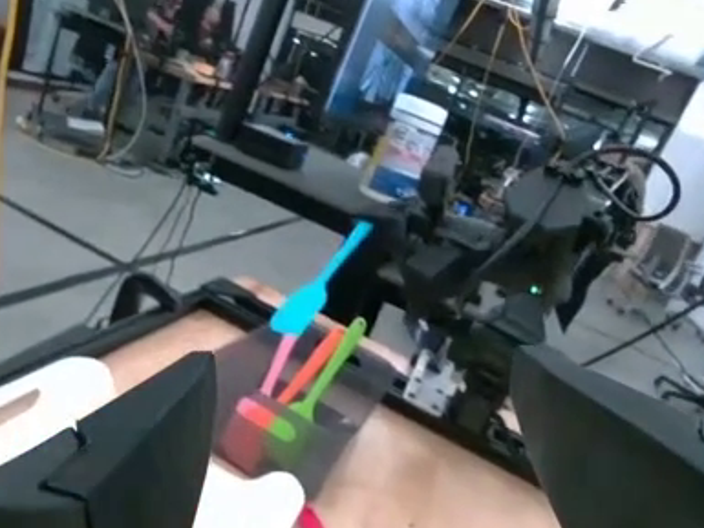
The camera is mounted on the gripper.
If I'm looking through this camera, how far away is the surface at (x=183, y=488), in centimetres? The surface at (x=183, y=488) appears at a camera distance of 8.6cm.
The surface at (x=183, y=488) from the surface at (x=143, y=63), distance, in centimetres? Between the surface at (x=183, y=488) and the surface at (x=143, y=63), the distance is 483.5cm.
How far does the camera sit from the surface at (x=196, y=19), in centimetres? The camera sees the surface at (x=196, y=19) at a depth of 443.6cm.
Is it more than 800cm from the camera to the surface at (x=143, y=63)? no
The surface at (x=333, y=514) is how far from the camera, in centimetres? Along the camera's viewing axis, the surface at (x=333, y=514) is 50.4cm out.
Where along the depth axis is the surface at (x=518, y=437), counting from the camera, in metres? The surface at (x=518, y=437) is at a depth of 0.746m.
